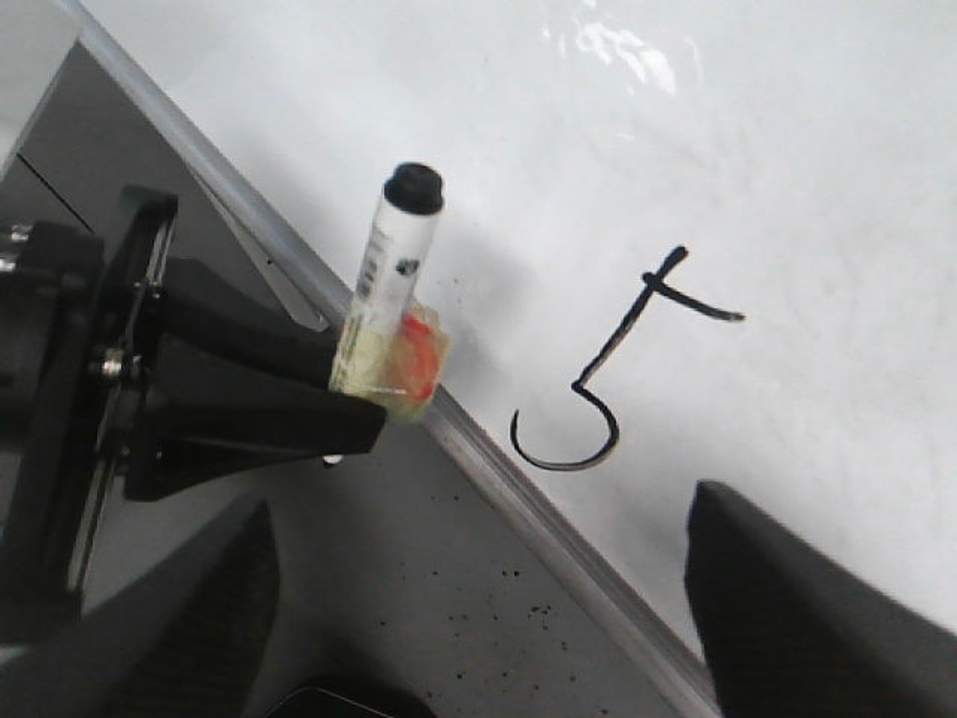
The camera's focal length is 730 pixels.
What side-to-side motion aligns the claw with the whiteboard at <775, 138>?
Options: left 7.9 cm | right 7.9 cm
right 7.9 cm
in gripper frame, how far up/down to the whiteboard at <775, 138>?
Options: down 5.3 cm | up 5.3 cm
up 5.3 cm
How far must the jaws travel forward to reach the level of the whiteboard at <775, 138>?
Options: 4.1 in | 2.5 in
4.1 in
